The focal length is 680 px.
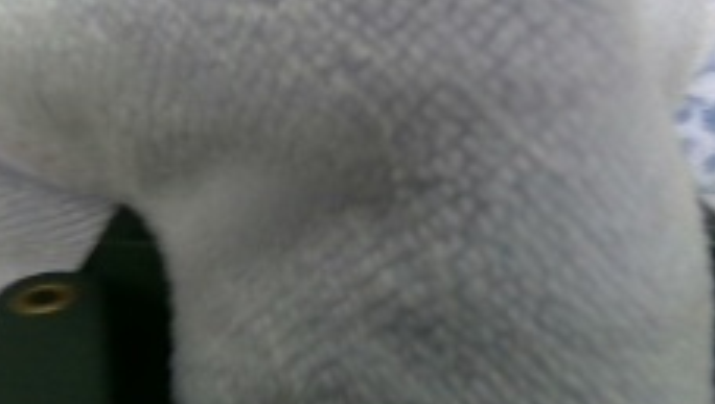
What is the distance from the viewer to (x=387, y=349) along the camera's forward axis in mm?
59

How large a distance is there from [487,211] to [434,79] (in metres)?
0.01

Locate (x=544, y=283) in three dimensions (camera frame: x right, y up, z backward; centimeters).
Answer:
(1.5, -0.7, -5.7)

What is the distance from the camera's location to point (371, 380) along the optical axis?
0.194ft

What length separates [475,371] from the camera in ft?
0.19

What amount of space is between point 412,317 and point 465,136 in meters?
0.02

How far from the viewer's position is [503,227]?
0.184ft

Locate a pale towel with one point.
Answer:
(409, 170)

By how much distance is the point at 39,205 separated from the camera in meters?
0.09

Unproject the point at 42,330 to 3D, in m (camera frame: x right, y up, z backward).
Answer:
(-0.032, -0.013, -0.068)

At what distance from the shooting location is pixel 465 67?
0.06m

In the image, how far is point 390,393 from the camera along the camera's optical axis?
5.9 centimetres

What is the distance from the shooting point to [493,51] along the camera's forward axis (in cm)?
5.5

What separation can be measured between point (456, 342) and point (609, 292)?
0.52 inches
